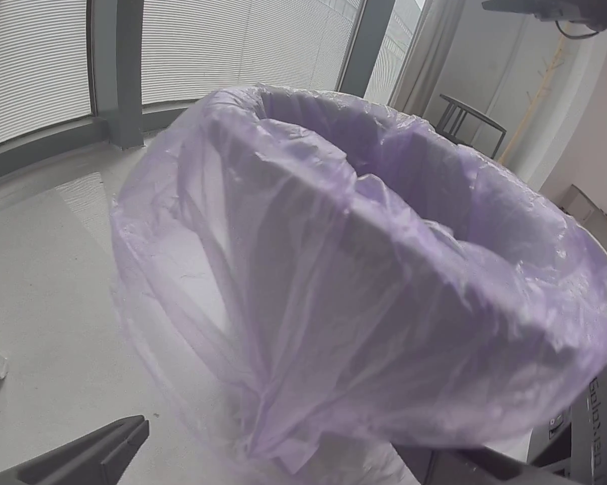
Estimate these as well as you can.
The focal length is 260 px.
Prompt: Which is more close to camera, the spot at (423,99) or the spot at (90,216)?
Response: spot at (90,216)

Prompt: Which is more close to camera, the spot at (324,466) or the spot at (88,471)?
Response: spot at (88,471)

Prompt: Which is more close to camera, the spot at (369,114) or the spot at (54,131)?
Response: spot at (369,114)

Prompt: What depth does the camera see the spot at (463,206) at, in centimetres? Just the number.
Response: 19.0

Prompt: Using depth, how far is the spot at (324,466) from the spot at (369,114), in centimetres? Just the number.
Response: 30.4

Prompt: I want to know how far the spot at (90,216) is from the spot at (54,131). Give it in centimetres. Just the number.
Response: 35.1

Prompt: Estimate the distance that separates the spot at (88,471) and the spot at (463,206). Give it in centimetres. Just the number.
Response: 25.2

